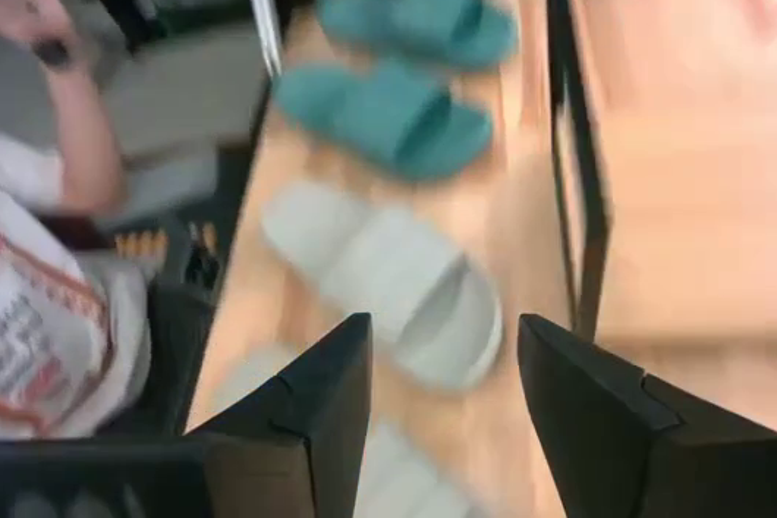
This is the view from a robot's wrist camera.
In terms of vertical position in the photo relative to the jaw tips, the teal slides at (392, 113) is further up.
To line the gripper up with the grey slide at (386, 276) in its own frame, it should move 1.1 inches left and 3.3 inches down.
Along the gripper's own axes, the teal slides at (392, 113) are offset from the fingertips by 1.1 inches left, 0.8 inches up and 14.1 inches forward.
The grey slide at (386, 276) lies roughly 9.5 inches from the fingertips.
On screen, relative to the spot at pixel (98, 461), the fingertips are higher.
